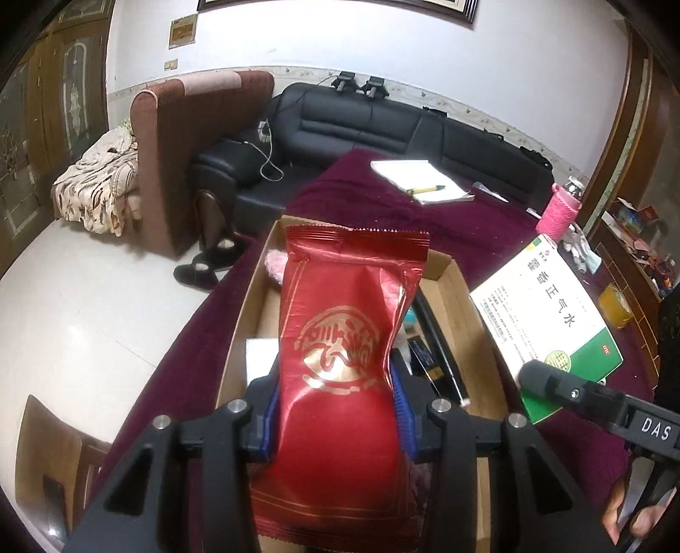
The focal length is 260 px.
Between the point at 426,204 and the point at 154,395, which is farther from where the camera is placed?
the point at 426,204

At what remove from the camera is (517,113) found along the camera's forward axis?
1098 mm

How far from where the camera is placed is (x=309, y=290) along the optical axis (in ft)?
0.385

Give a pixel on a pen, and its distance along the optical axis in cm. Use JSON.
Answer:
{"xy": [424, 190], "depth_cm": 48.7}

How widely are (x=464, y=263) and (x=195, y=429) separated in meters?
0.376

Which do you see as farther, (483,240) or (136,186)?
(136,186)

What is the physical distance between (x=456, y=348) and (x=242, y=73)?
1.608m

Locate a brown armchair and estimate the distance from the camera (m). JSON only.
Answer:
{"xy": [170, 149], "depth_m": 0.838}

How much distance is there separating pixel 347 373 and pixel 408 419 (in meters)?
0.028

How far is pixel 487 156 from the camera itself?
119.9 centimetres

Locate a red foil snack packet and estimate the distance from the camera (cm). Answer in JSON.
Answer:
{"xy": [344, 362], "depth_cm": 9.4}

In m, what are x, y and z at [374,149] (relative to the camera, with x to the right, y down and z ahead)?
(0.189, -0.748, 1.271)

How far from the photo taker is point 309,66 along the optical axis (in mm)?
1219

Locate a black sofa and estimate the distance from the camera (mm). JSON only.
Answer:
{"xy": [383, 123], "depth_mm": 1200}

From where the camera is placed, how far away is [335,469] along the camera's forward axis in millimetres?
71

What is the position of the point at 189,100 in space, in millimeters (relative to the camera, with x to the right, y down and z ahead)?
(-642, -798, 763)

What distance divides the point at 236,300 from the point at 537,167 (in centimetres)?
177.6

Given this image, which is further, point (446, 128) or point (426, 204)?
point (446, 128)

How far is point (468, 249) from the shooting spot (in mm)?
381

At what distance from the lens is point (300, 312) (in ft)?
0.362

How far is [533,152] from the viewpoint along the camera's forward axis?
1173mm

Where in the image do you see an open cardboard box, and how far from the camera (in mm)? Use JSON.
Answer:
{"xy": [461, 294], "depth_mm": 258}
